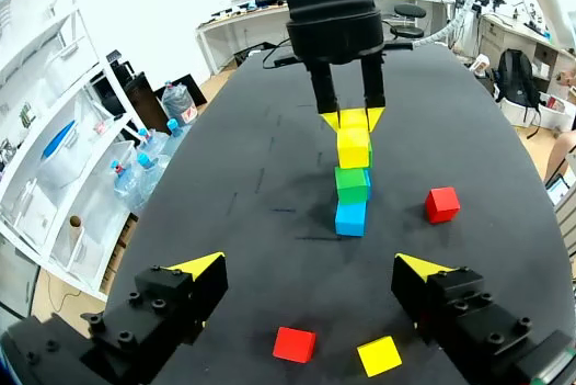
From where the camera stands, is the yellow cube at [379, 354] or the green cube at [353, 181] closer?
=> The yellow cube
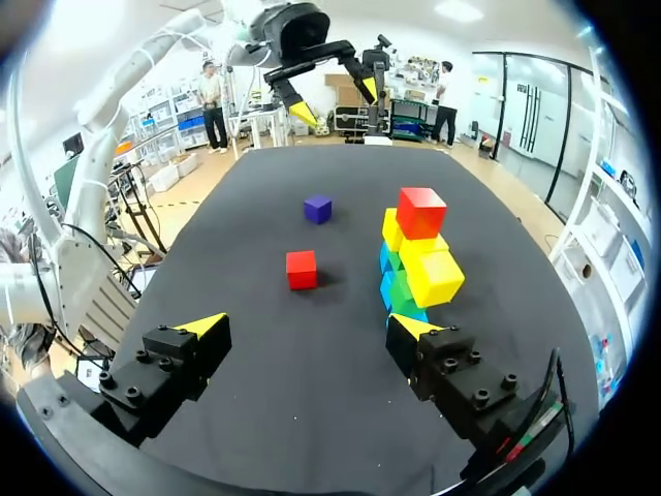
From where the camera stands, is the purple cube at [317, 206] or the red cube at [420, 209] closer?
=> The red cube
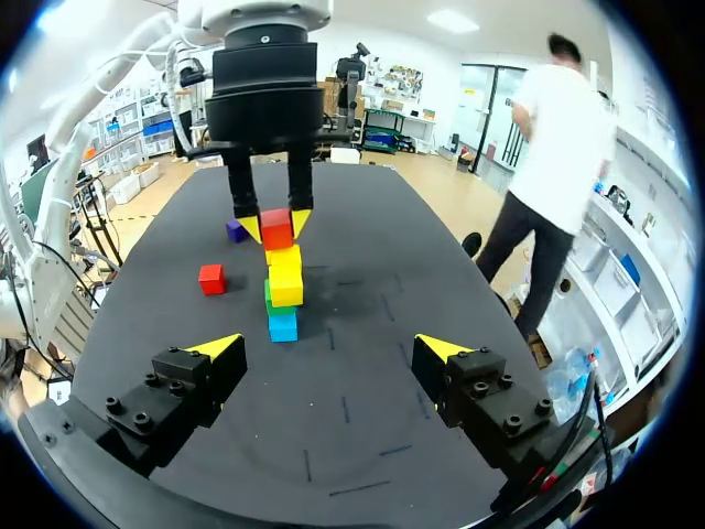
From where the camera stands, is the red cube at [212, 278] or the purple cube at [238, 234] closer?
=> The red cube
